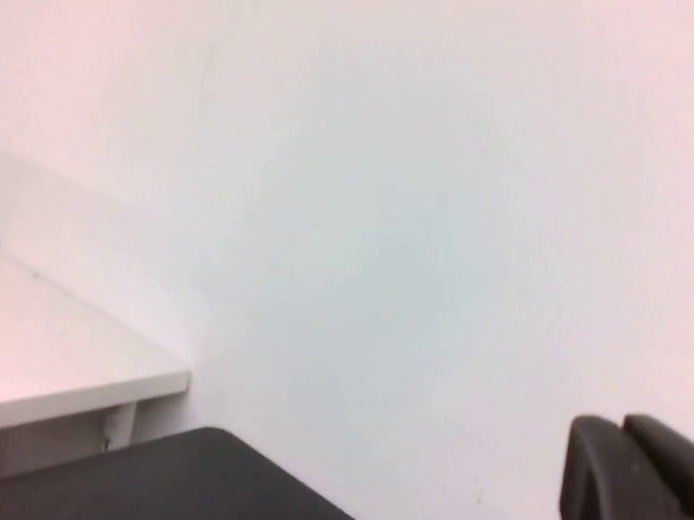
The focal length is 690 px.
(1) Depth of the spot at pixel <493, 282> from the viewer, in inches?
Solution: Roughly 24.2 inches
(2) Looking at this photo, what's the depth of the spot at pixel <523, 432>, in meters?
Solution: Roughly 0.607 meters
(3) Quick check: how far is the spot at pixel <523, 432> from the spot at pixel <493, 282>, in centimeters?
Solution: Roughly 13.3 centimeters
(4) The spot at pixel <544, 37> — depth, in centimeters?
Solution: Roughly 57.6 centimeters
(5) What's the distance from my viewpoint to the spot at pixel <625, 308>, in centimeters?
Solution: Roughly 54.9 centimeters
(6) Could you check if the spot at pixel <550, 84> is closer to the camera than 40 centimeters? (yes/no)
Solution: No
